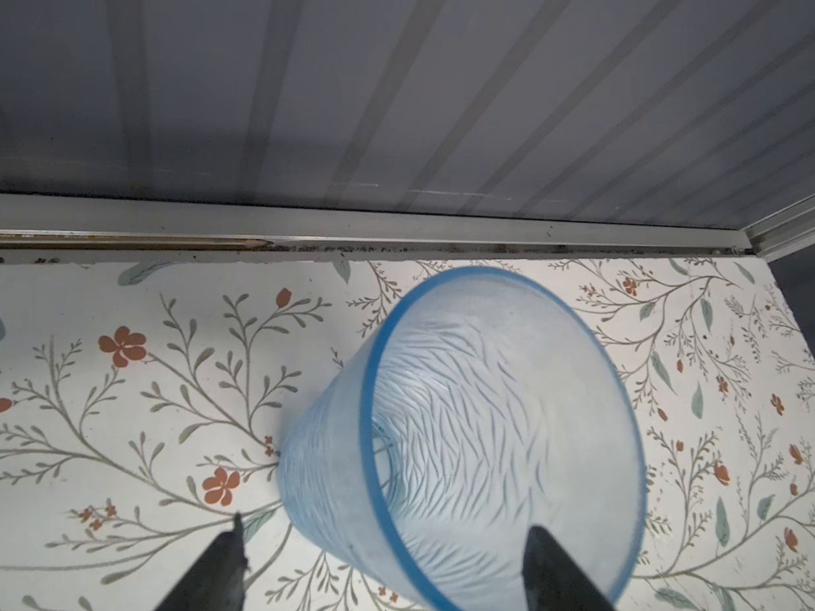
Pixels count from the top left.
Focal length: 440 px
**Question:** How far away is the blue tumbler at x=465, y=439 from the hand's fingertips?
**Answer:** 9 cm

**Question:** How far away is the metal rail at x=363, y=234 from the hand's fingertips?
**Answer:** 22 cm

